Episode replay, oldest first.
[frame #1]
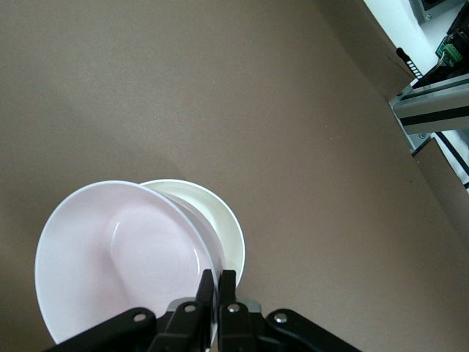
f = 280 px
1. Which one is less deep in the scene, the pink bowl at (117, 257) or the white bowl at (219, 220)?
The pink bowl
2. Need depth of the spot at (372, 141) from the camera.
Approx. 32.1cm
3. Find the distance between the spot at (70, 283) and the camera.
Approx. 17.8cm
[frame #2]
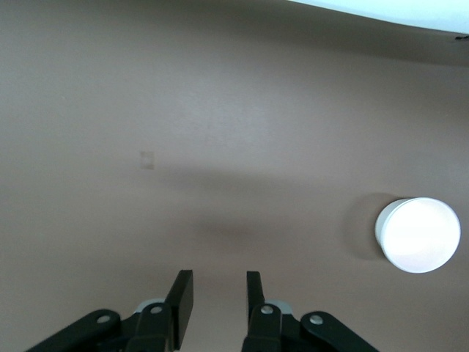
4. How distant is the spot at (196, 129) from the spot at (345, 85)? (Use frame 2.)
Approx. 24.8cm
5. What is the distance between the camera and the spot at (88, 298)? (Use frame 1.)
Approx. 18.4cm
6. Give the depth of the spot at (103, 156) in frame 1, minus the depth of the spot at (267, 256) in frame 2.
-24.4cm
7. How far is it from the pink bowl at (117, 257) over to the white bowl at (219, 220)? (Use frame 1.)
Approx. 10.0cm
